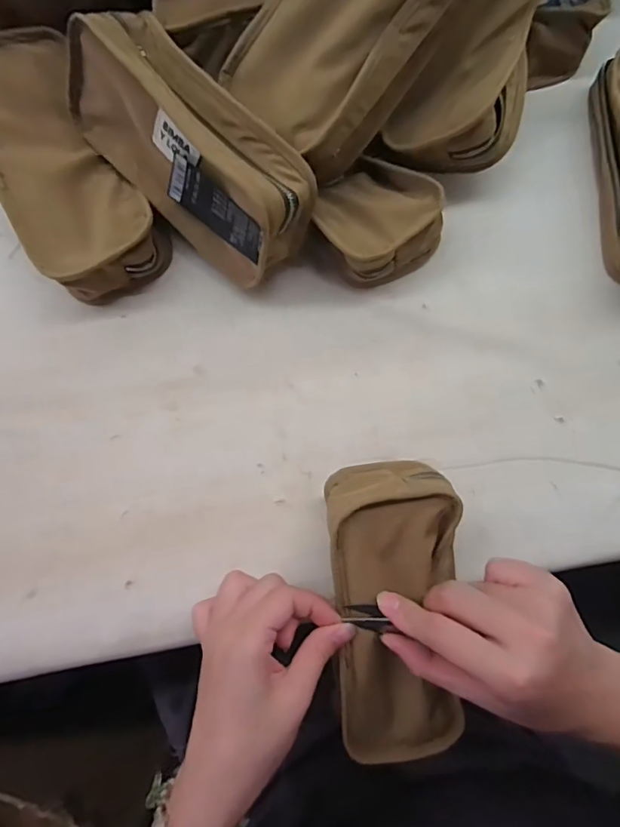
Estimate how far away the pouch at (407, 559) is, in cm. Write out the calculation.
Opposite edges: (390, 461), (412, 761)
Physical span ~ 19.3 cm
Span in the image = sqrt((412 - 390)**2 + (761 - 461)**2) = 301 px
Focal length ~ 520 px
Depth = focal length * physical span / span in the image = 520 * 19.3 / 301 = 33.3 cm
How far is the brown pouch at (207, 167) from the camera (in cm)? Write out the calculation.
Opposite edges: (69, 21), (297, 249)
Physical span ~ 21.6 cm
Span in the image = sqrt((297 - 69)**2 + (249 - 21)**2) = 322 px
Depth = focal length * physical span / span in the image = 520 * 21.6 / 322 = 34.9 cm
